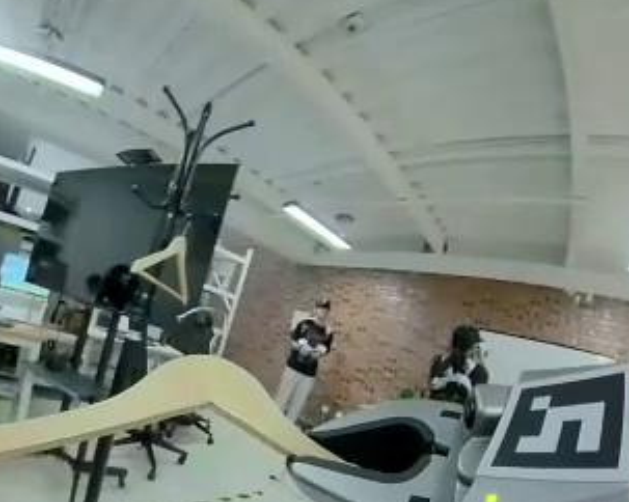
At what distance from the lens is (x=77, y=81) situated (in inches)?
70.34

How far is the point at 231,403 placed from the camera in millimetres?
192

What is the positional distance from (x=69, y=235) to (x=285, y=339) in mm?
4111

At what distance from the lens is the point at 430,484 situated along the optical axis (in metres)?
0.137

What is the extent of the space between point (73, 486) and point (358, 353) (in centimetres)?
383.5

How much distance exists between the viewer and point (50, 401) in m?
1.654

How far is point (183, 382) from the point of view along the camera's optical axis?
18.4cm

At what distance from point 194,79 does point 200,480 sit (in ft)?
10.223

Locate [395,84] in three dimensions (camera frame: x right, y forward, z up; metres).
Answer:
(0.593, 2.251, 1.151)

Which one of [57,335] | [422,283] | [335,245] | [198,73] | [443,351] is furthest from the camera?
[335,245]

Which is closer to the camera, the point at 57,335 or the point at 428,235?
the point at 57,335

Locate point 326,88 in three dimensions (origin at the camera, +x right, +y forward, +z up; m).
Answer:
(0.134, 2.320, 1.165)

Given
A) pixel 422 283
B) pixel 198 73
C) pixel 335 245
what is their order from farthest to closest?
pixel 335 245 > pixel 422 283 > pixel 198 73

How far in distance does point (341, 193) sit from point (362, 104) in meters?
1.502

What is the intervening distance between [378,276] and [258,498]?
351.6 cm

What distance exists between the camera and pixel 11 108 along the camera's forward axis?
2.076m

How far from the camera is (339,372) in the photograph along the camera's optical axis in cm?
428.7

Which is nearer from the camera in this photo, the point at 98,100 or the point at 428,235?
the point at 98,100

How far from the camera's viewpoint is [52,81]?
2.241m

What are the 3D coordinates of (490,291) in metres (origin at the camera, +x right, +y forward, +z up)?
(2.106, 3.779, -0.383)

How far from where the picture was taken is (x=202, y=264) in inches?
43.37

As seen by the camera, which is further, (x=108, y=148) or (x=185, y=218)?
(x=108, y=148)

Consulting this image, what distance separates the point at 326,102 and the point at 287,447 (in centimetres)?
247.2
